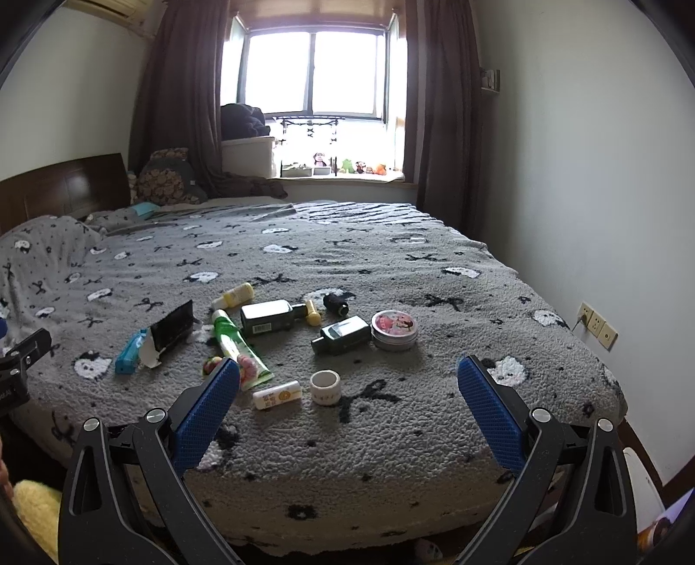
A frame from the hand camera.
1. If the packet seen at column 129, row 351 slid into the tape roll, which way would the tape roll get knocked from the camera's view, left or right?
Right
2. To shift a digital zoom from framing the tape roll to framing the packet seen at column 129, row 351, which horizontal direction must the view pan in the image, left or right?
Left
